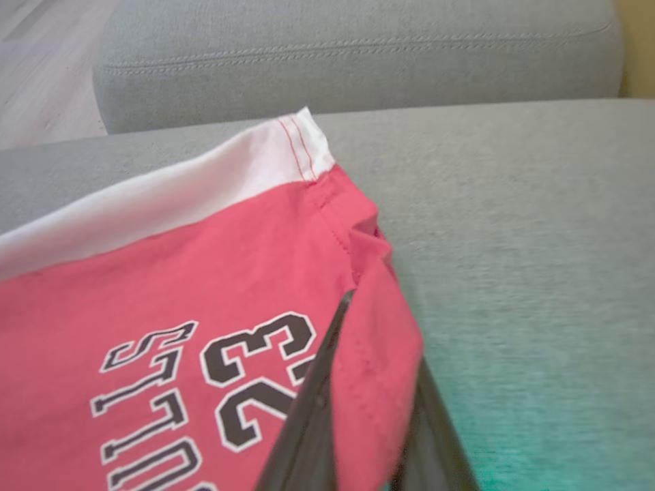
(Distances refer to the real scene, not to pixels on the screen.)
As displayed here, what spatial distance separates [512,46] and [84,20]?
1492 mm

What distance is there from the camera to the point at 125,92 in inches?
14.49

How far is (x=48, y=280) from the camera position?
14.0 centimetres

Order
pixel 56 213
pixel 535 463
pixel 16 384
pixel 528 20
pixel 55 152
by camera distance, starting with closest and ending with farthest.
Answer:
pixel 535 463 < pixel 16 384 < pixel 56 213 < pixel 55 152 < pixel 528 20

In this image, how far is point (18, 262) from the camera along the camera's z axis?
0.141m

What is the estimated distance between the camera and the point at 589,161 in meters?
0.155

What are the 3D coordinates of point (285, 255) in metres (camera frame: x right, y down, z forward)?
(-0.015, 0.004, 0.128)

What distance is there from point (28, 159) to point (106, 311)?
0.154 m

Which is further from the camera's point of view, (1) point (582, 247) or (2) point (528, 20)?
(2) point (528, 20)

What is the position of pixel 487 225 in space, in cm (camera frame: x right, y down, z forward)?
(6.8, -0.9, 13.7)

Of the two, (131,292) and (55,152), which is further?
(55,152)

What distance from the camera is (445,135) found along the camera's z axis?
17.9cm

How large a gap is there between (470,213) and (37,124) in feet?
3.875

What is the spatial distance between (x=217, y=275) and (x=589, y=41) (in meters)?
0.388

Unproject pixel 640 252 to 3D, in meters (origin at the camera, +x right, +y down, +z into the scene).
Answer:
(0.125, 0.002, 0.120)

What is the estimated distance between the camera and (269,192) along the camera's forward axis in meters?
0.148

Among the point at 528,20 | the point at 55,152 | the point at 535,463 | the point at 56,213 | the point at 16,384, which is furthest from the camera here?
the point at 528,20

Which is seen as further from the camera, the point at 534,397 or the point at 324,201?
the point at 324,201

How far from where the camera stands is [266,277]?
12.4 cm

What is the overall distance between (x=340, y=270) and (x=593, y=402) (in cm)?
9.2

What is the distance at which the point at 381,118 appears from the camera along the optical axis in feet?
0.643

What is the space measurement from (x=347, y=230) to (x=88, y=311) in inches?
3.93

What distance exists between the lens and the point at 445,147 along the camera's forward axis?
0.568ft
